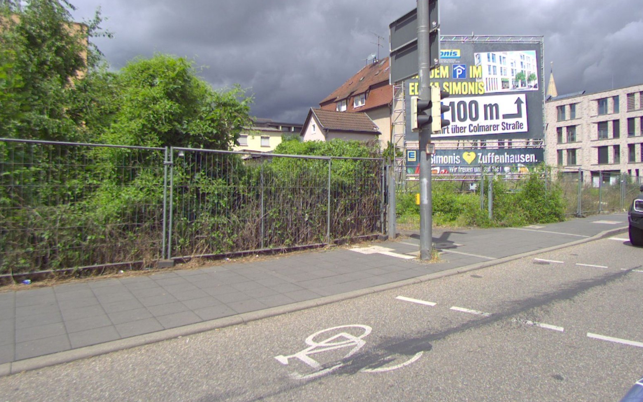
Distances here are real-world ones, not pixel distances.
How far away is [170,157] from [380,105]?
31.6 meters

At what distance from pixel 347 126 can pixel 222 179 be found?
2217cm

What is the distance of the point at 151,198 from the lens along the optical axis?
22.7 feet

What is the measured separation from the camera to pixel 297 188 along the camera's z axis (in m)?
8.66

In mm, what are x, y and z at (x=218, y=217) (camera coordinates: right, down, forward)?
(-1906, 299, 7568)

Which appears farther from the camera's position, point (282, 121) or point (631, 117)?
point (282, 121)

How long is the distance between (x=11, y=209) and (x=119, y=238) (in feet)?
4.96

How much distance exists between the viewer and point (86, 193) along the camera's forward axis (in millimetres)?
7682

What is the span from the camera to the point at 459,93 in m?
17.0

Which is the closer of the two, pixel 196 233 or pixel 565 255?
pixel 196 233

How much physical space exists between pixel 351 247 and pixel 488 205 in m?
6.97

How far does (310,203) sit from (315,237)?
2.29 feet

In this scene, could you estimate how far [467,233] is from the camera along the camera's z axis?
11.4 meters

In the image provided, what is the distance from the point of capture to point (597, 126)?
58.3 m

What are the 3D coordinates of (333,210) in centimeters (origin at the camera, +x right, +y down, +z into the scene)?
(27, 21, 919)

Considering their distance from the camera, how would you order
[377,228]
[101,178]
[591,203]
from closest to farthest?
[101,178]
[377,228]
[591,203]

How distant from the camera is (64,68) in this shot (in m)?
8.19

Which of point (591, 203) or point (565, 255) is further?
point (591, 203)

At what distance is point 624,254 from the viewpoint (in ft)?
28.2

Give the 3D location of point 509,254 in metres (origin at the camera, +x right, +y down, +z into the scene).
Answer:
(3.76, 1.02, 8.26)

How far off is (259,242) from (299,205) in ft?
3.79

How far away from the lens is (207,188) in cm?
768

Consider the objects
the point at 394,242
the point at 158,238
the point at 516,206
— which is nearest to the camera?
the point at 158,238
